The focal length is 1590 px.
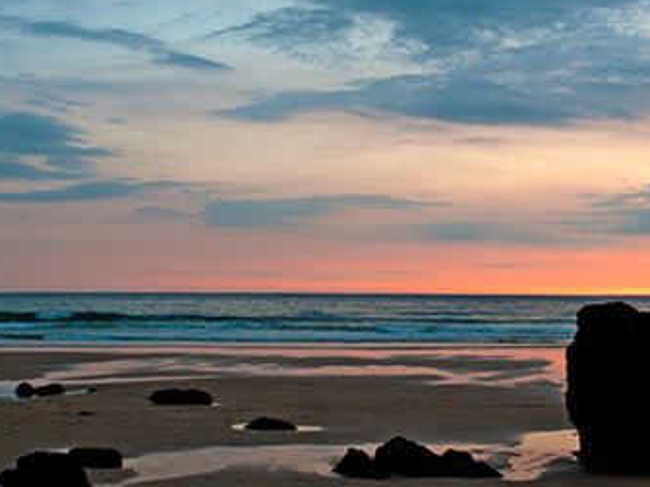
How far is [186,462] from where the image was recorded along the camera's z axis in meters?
14.2

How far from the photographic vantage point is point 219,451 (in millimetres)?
15125

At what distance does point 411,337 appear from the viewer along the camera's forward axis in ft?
166

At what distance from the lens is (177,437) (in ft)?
53.7

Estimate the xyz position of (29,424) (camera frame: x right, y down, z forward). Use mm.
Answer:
(-3302, 2005, 17399)

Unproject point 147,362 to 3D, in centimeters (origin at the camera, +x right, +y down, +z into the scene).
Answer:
(-378, 249, 3307)

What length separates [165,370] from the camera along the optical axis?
30156 millimetres

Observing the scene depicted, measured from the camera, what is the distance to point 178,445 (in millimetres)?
15675

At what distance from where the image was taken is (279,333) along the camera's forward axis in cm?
5391

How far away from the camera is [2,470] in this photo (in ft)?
43.1

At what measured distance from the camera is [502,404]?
2081 centimetres
